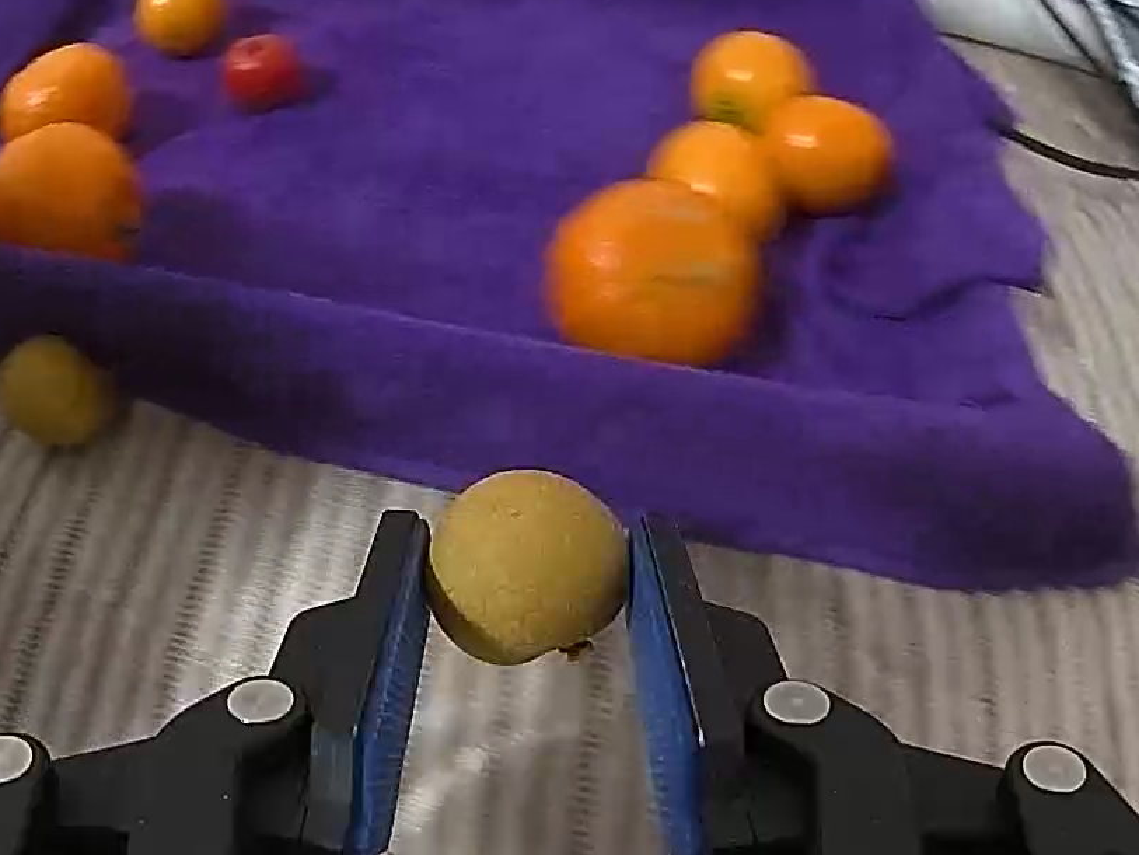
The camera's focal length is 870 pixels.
(1) The round yellow-green fruit seen at column 530, row 564 less wide than 1.4cm? Return a boolean.
Solution: false
(2) Taking depth into account, what's the distance between the round yellow-green fruit seen at column 530, row 564 and the small red fruit seen at column 258, row 63?
Solution: approximately 19.3cm
(3) Which one is deeper in the image, the purple towel or the round yellow-green fruit seen at column 530, row 564?
Solution: the purple towel
